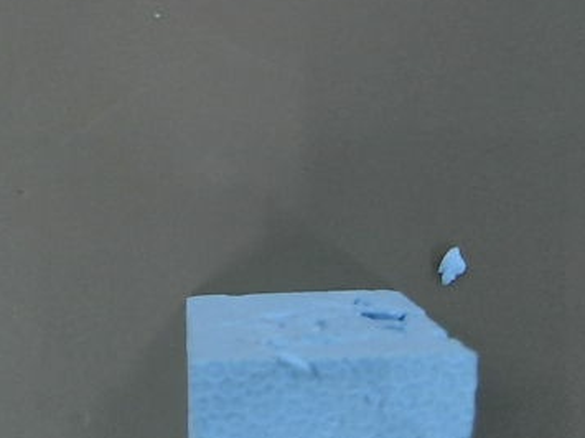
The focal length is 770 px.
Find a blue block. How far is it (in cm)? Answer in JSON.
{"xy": [333, 399], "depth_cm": 15.5}
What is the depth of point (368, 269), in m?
0.218
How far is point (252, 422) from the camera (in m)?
0.155
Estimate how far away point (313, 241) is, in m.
0.218
